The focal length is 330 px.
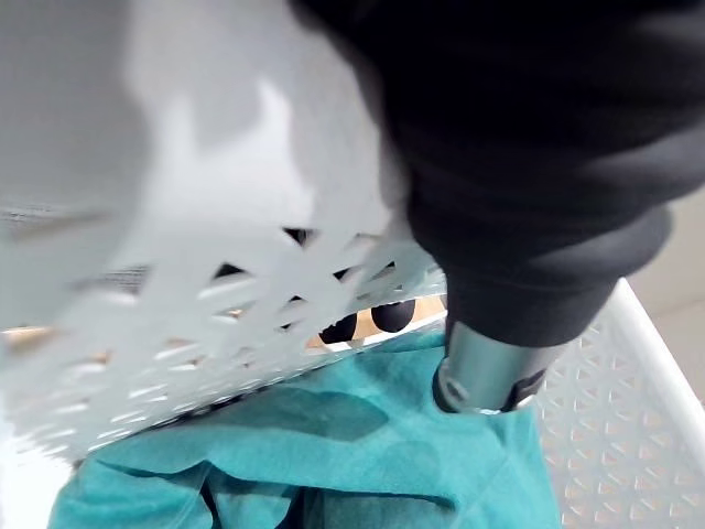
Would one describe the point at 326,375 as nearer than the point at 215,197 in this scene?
No

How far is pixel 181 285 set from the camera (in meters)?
0.055

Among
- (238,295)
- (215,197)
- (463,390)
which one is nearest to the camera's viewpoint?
(215,197)

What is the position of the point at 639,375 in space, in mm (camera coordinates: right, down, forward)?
(127, 46, 151)

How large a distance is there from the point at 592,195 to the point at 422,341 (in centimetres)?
11.6

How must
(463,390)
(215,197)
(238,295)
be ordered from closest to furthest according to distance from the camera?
(215,197) < (238,295) < (463,390)

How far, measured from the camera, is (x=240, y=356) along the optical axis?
0.093m

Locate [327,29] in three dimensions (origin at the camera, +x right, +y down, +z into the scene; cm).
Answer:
(-0.4, -2.7, 3.7)

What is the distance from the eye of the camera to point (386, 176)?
5.6 cm

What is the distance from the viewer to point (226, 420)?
125mm

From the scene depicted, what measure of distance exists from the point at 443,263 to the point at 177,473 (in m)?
0.128

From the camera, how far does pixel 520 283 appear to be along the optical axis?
0.200 ft

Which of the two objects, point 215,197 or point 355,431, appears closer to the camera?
point 215,197

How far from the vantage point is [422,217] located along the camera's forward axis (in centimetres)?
6.4

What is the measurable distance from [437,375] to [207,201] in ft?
0.264

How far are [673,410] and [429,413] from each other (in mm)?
107

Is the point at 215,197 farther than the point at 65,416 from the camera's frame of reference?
No

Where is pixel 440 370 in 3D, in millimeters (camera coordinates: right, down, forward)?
(23, 27, 95)

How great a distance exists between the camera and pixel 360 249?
7.0 cm

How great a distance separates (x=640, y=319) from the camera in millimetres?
150

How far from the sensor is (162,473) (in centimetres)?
12.2

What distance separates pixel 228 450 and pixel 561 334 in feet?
0.376

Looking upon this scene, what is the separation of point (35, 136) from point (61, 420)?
0.087m
